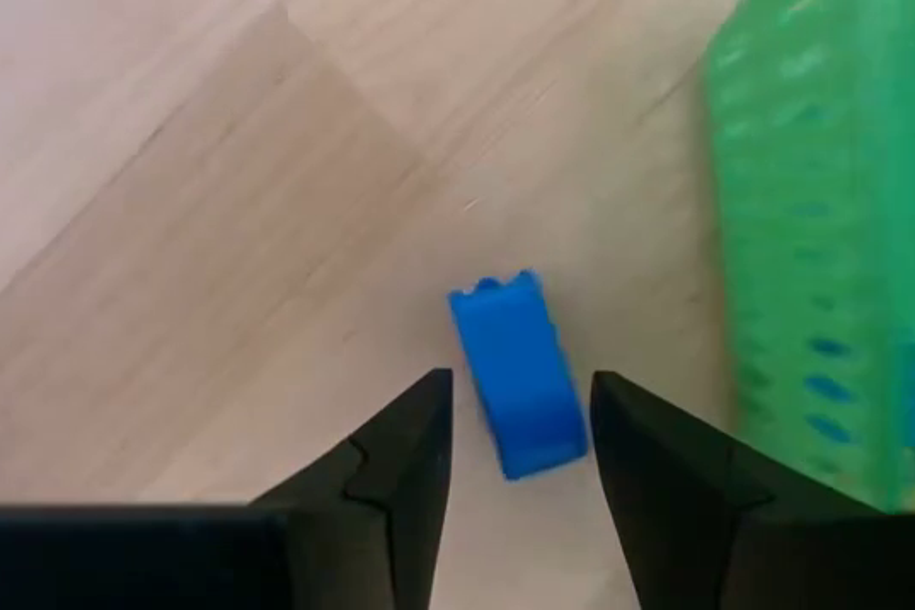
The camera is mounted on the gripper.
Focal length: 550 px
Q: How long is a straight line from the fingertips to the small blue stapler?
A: 8 mm
